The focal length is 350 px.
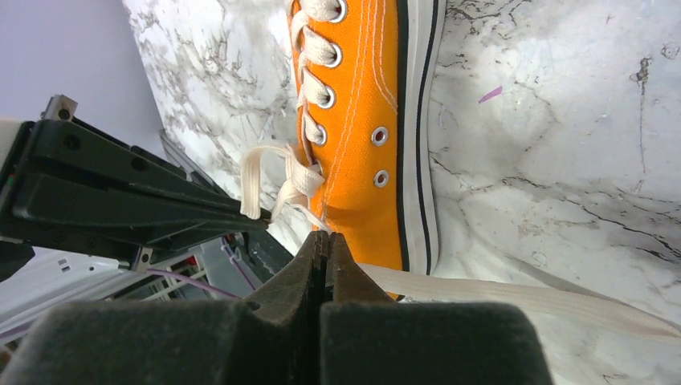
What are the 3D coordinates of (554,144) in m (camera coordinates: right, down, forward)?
(0.082, -0.019, 0.134)

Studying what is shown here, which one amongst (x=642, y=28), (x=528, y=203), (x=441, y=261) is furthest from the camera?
(x=441, y=261)

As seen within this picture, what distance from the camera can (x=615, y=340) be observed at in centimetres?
14.4

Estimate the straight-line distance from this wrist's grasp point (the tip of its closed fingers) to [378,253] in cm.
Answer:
3.4

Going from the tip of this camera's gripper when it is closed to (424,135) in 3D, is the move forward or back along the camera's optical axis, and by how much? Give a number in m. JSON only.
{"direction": "forward", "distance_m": 0.029}

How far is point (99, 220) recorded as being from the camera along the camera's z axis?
182 mm

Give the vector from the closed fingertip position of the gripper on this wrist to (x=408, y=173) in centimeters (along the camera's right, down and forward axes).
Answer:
(3.7, -2.9, 1.9)

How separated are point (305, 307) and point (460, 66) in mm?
127

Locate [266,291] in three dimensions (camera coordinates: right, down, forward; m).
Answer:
(-0.018, 0.023, 0.083)

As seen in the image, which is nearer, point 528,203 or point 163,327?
point 163,327

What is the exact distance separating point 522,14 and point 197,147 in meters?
0.52

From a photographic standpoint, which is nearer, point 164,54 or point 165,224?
point 165,224

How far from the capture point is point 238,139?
15.44 inches

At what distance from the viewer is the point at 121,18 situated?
24.17 inches

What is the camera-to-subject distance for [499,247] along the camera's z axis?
172mm

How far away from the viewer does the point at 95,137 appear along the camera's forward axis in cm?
18.5

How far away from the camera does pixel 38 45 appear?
1.858 feet

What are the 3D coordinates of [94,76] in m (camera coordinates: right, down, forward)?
(-0.453, -0.215, 0.629)

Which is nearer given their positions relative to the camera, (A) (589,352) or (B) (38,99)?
(A) (589,352)

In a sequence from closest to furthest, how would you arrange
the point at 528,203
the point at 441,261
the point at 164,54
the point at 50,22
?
1. the point at 528,203
2. the point at 441,261
3. the point at 164,54
4. the point at 50,22

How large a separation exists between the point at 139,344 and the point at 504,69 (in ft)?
0.49

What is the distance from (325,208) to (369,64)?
0.211ft

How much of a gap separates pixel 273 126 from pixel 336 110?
18.0 cm

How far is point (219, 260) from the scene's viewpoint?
740 mm

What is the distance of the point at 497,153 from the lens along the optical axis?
0.15 m

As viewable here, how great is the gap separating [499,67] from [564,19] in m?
0.03

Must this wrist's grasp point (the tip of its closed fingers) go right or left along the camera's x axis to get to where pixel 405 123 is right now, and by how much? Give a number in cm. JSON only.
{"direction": "right", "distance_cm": 3.4}
